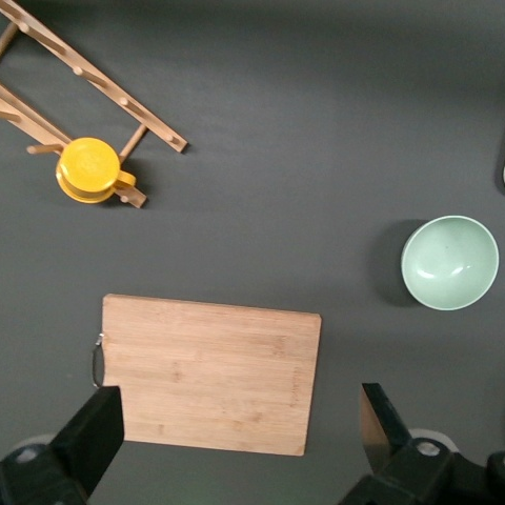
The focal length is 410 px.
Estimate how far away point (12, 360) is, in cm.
64.4
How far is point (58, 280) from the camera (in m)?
0.621
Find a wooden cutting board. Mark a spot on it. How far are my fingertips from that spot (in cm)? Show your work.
Where the fingertips would meet: pixel (242, 411), depth ≈ 16.4 cm
Wooden cutting board: pixel (209, 376), depth ≈ 63.5 cm
Ahead = object depth - fingertip depth = 63.5 - 16.4 = 47.1 cm
Right of the fingertips ≈ -8.1 cm
Down from the fingertips ≈ 12.4 cm
Distance = √(ahead² + right² + down²) = √(47.1² + (-8.1)² + 12.4²) = 49.4 cm
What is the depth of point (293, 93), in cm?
57.5
